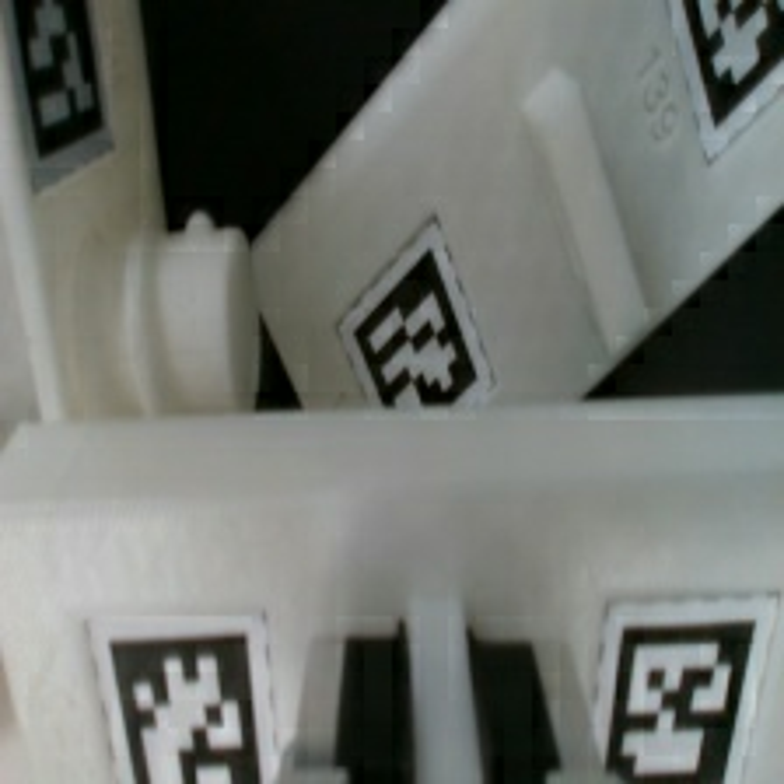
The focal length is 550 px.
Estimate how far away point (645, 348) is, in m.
0.132
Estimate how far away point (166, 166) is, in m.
0.126
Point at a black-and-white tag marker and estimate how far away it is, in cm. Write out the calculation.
Position in the image: (411, 341)
Edge pixels: (346, 350), (466, 310)
Span in pixels = sqrt((466 - 346)^2 + (350 - 310)^2) = 126 px
True span ≈ 2.7 cm
Distance = focal length * true span / span in pixels = 550 * 2.7 / 126 = 11.8 cm
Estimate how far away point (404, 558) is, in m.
0.070
